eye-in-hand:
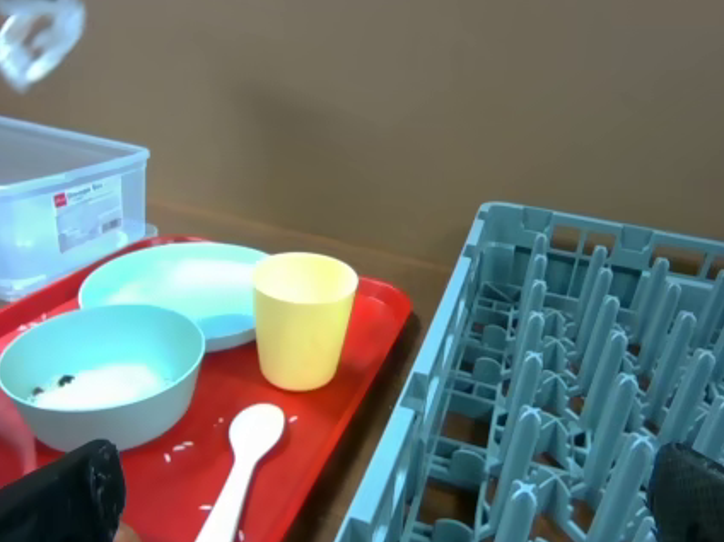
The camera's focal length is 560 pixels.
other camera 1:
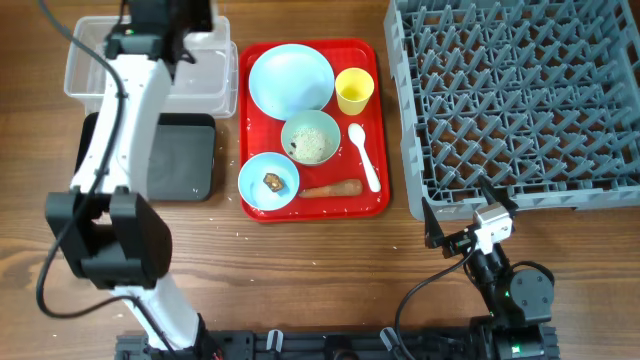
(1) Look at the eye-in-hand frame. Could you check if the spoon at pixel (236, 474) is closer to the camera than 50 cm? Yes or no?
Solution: Yes
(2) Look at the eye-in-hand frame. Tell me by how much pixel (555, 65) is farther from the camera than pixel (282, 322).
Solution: Estimated 15.7 cm.
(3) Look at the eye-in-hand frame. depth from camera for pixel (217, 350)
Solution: Somewhere near 43.4 cm.
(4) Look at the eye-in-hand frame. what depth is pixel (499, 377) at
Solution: The camera is 43.0 cm from pixel (499, 377).
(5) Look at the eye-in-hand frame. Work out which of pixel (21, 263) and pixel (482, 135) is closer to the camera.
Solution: Pixel (21, 263), I think.
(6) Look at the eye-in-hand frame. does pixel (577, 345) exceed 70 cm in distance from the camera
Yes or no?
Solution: No
